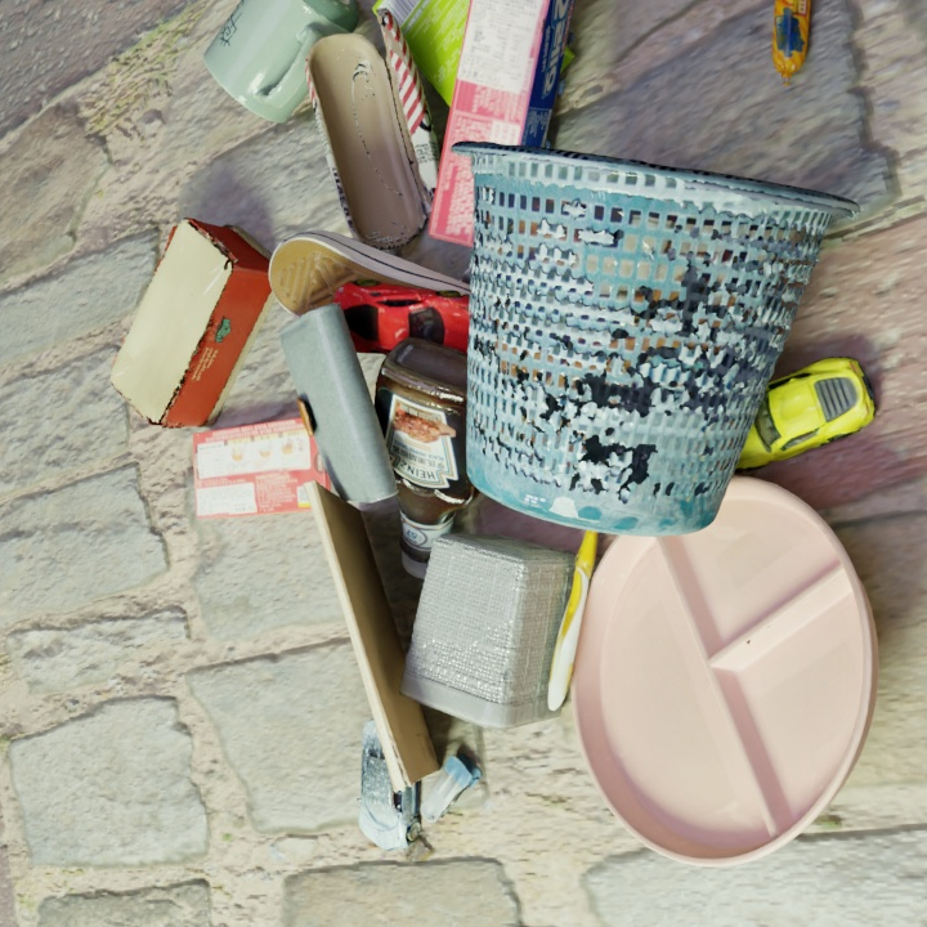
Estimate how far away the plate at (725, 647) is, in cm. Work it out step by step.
Opposite edges: (735, 477), (735, 863)
Actual span parallel to the image plane ≈ 23.1 cm
Span in the image = 863 − 477 = 386 px
Focal length ≈ 1180 px
Distance = focal length × actual span / span in the image = 1180 × 23.1 / 386 = 70.6 cm
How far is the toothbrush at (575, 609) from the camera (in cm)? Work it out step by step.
Opposite edges: (591, 530), (552, 710)
Actual span parallel to the image plane ≈ 12.4 cm
Span in the image = √((591 − 552)² + (710 − 530)²) = 184 px
Distance = focal length × actual span / span in the image = 1180 × 12.4 / 184 = 79.5 cm
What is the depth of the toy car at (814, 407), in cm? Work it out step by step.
Opposite edges: (737, 461), (876, 407)
Actual span parallel to the image plane ≈ 9.0 cm
Span in the image = √((876 − 737)² + (461 − 407)²) = 149 px
Distance = focal length × actual span / span in the image = 1180 × 9.0 / 149 = 71.3 cm
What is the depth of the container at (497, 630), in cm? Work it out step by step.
Opposite edges: (502, 538), (475, 724)
Actual span parallel to the image plane ≈ 12.9 cm
Span in the image = √((502 − 475)² + (724 − 538)²) = 188 px
Distance = focal length × actual span / span in the image = 1180 × 12.9 / 188 = 81.0 cm
